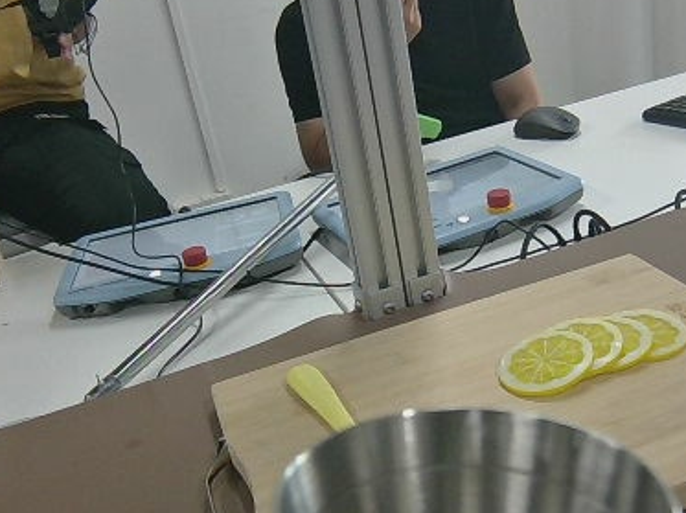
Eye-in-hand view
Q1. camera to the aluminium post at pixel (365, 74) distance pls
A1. 58.0 cm

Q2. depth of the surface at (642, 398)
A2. 47.1 cm

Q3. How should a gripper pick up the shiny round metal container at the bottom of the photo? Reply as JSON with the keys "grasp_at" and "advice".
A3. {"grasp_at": "rim", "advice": "Pinch the rim gently and keep the container level while lifting."}

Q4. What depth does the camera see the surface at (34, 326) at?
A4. 102.2 cm

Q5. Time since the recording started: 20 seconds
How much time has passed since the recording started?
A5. 20 seconds

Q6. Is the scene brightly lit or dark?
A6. Brightly lit

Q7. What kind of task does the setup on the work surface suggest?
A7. Food preparation, apparently with a robot

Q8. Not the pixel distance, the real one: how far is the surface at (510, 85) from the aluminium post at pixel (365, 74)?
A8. 111.4 cm

